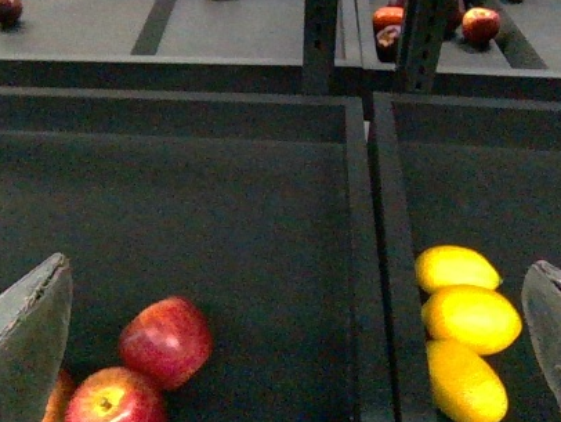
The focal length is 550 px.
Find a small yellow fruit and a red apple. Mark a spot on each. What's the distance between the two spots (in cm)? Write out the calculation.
Small yellow fruit: at (442, 266), depth ≈ 58.0 cm
Red apple: at (166, 341), depth ≈ 49.0 cm
Difference in the image plane ≈ 28.2 cm
Depth difference = 58.0 − 49.0 = 9.0 cm
Total distance = √(difference in the image plane² + depth difference²) = √(28.2² + 9.0²) = 29.6 cm
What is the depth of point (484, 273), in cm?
57.5
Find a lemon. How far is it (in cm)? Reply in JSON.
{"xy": [467, 389], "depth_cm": 45.8}
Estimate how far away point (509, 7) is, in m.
1.36
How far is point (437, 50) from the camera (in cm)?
82.6
